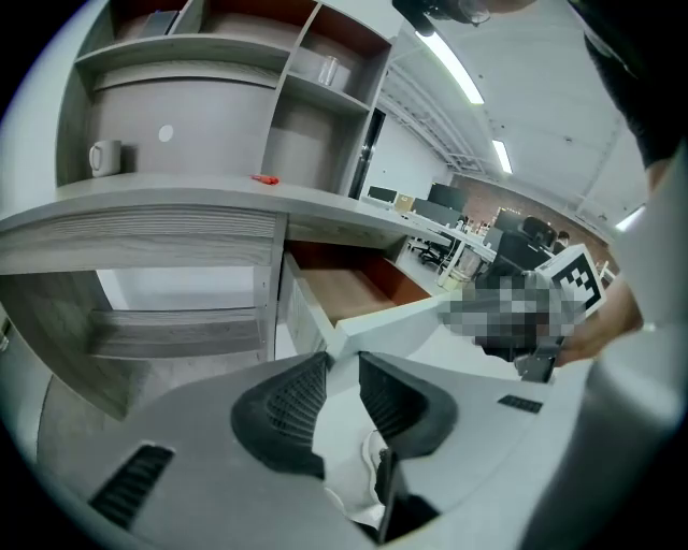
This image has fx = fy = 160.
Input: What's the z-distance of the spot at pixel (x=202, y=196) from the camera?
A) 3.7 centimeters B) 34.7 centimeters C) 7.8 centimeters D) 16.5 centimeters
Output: C)
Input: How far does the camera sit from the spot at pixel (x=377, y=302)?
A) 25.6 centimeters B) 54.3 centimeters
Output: A)
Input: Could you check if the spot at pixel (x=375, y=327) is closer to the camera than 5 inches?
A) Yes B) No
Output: A)
